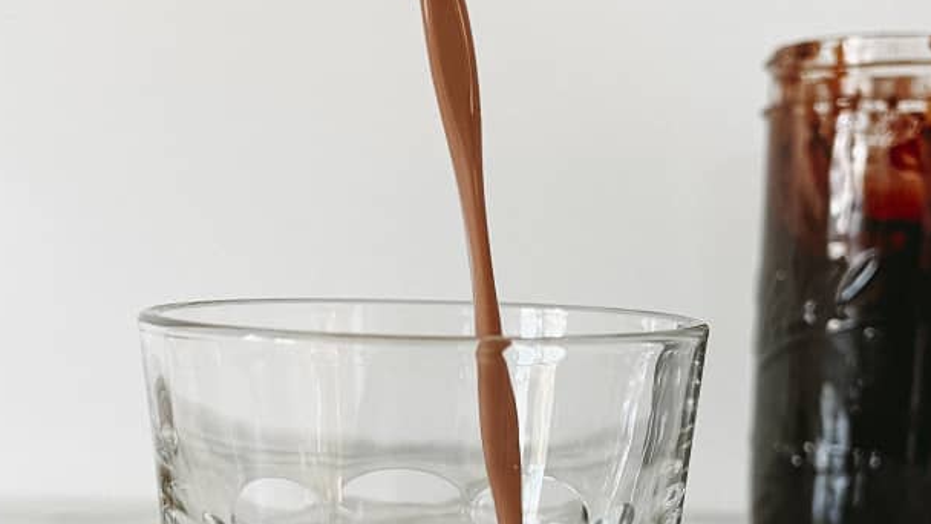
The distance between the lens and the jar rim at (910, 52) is 558 millimetres.
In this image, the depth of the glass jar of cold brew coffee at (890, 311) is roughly 563 millimetres.
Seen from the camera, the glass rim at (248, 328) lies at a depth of 340 millimetres.
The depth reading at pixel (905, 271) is 561 millimetres.
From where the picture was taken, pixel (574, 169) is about 689 millimetres away.
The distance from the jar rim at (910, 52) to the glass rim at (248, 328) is 276 millimetres.
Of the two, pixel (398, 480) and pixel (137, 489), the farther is pixel (137, 489).
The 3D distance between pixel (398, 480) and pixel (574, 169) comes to 341 millimetres.
